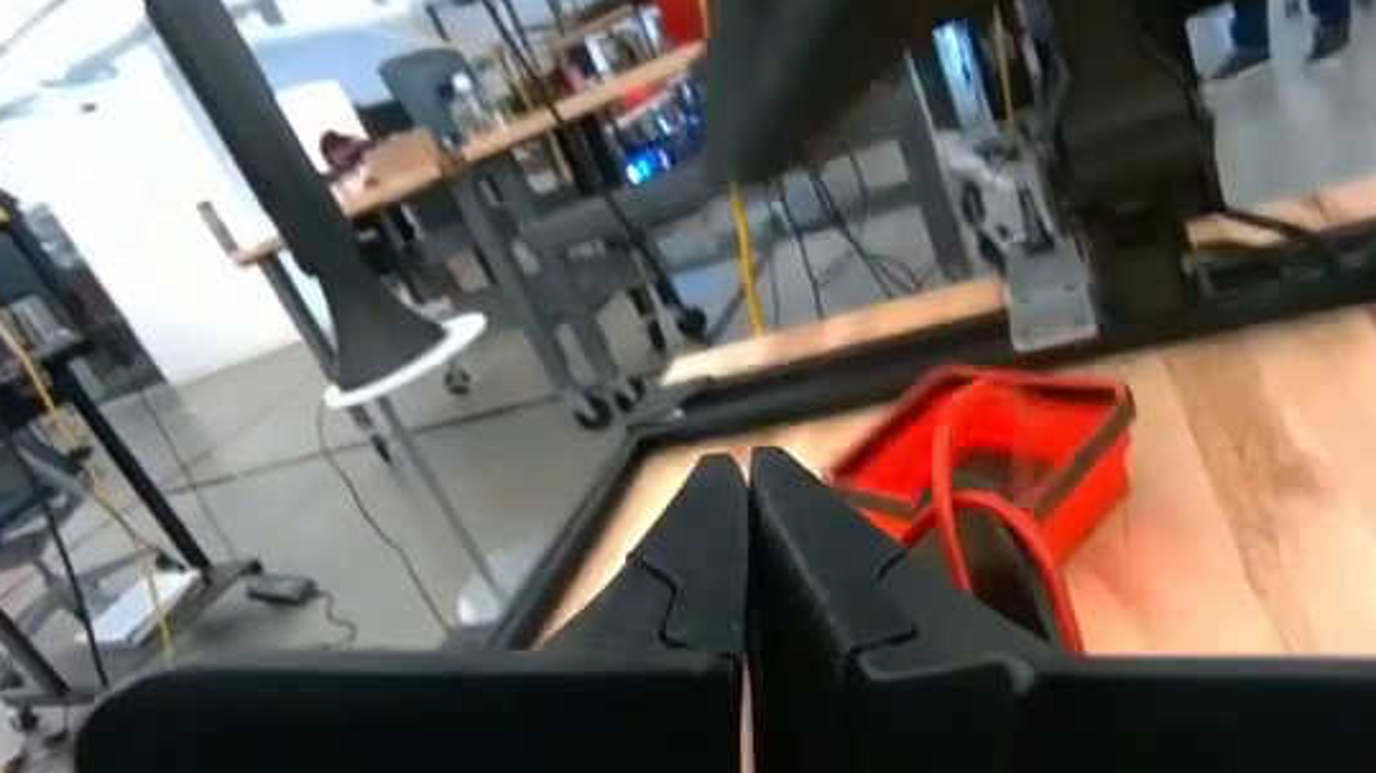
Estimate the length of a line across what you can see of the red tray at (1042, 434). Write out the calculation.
True span ≈ 12.5 cm
Edge pixels: (860, 443), (1126, 476)
Apparent span = √((1126 − 860)² + (476 − 443)²) = 268 px
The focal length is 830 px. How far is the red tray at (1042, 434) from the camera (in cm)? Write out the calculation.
Distance = focal length × true span ÷ apparent span = 830 × 12.5 ÷ 268 = 38.7 cm
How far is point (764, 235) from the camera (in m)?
2.351
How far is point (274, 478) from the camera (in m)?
3.664
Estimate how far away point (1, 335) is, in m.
2.065
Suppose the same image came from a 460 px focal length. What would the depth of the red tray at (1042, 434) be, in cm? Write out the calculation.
Distance = focal length × true span ÷ apparent span = 460 × 12.5 ÷ 268 = 21.5 cm
